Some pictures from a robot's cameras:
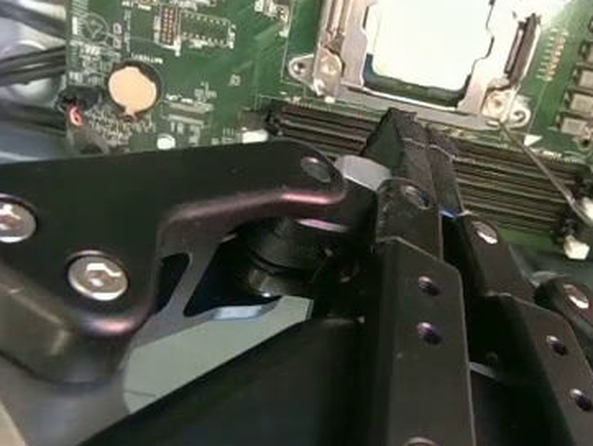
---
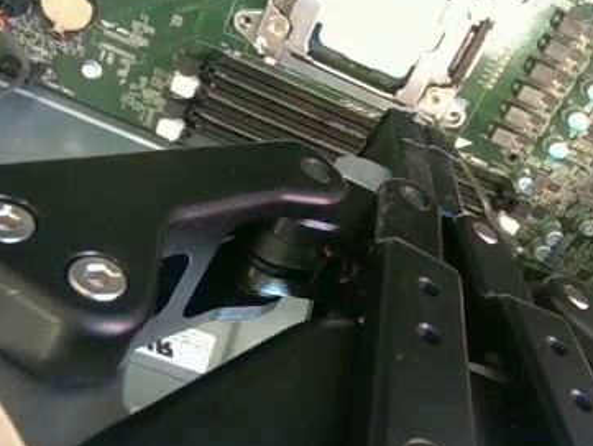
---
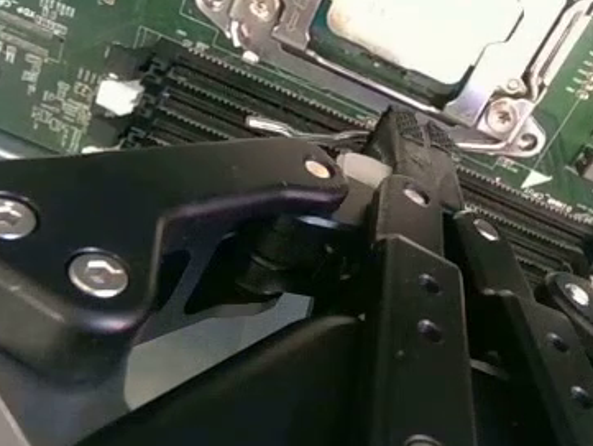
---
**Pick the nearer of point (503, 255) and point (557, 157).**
Point (503, 255).

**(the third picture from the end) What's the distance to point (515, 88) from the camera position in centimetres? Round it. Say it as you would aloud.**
Twenty-five centimetres.

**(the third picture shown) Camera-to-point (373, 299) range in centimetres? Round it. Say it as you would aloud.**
Nine centimetres.

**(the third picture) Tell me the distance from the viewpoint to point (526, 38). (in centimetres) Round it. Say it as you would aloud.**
Sixteen centimetres.

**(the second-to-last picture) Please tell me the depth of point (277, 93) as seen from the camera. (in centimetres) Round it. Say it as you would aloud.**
Twenty-seven centimetres.

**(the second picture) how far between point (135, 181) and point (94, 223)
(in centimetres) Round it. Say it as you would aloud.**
One centimetre.

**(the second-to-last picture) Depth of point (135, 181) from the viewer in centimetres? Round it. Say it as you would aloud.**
Nine centimetres.

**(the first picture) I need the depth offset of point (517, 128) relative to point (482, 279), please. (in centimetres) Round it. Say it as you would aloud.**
Sixteen centimetres.

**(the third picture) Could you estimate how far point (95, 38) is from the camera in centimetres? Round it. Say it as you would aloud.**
Eighteen centimetres.

